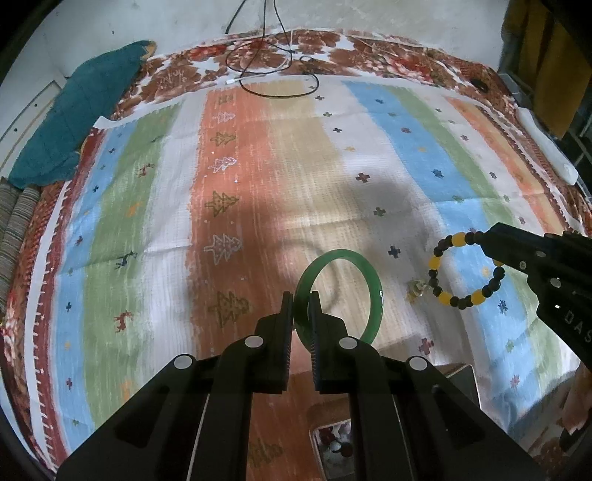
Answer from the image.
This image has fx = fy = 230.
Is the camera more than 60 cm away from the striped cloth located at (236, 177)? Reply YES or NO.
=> NO
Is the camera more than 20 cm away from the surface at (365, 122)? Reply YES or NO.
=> YES
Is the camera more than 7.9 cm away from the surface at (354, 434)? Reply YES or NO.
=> NO
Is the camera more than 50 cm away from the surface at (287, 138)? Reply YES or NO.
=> NO
